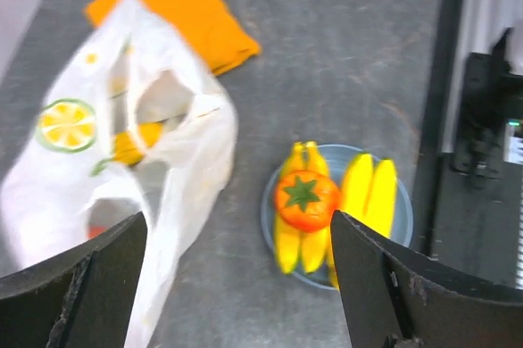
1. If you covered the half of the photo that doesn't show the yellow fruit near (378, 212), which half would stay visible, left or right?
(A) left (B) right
B
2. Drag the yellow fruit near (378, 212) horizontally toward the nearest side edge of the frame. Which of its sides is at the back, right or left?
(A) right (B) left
B
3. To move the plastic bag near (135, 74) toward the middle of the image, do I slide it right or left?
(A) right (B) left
A
